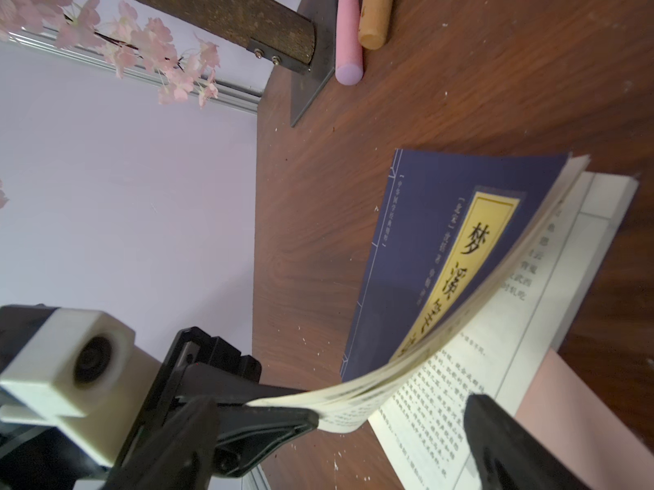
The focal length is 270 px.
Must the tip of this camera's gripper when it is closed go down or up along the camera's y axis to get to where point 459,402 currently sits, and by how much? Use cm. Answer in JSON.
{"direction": "down", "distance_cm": 2.9}

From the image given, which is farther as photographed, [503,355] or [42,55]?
[42,55]

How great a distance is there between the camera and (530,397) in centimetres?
12.1

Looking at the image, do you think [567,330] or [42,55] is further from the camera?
[42,55]

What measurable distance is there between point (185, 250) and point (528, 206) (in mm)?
618

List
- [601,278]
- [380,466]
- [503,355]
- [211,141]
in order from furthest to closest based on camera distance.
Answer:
[211,141], [380,466], [503,355], [601,278]

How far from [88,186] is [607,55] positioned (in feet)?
2.341

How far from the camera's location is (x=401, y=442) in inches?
7.32

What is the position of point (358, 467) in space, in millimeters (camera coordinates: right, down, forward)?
(26, 171, 226)

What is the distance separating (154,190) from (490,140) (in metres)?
0.631

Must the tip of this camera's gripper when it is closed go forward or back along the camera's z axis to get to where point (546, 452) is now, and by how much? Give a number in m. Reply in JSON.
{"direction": "back", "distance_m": 0.028}

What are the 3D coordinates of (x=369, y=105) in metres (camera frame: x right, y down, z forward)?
(0.038, -0.117, 0.247)

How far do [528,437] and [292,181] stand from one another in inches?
15.08

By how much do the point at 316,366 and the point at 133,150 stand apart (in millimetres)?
569

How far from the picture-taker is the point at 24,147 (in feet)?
1.627

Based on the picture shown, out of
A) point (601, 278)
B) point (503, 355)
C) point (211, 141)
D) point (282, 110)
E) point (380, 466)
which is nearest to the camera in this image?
point (601, 278)

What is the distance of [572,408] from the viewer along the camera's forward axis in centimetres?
10.8

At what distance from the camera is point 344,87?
29.2 cm

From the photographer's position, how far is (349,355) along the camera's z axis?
0.797 feet

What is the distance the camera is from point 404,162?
0.655 ft

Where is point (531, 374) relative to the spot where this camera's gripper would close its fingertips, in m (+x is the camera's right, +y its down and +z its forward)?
(0.090, 0.002, 0.026)

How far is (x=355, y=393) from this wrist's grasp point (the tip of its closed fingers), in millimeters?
37

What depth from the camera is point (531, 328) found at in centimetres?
12.2

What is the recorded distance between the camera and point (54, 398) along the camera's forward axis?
0.114m

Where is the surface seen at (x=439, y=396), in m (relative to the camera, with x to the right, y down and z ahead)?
(0.066, 0.083, 0.162)

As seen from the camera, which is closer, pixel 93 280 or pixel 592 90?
pixel 592 90

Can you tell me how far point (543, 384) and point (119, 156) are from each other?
71.6 centimetres
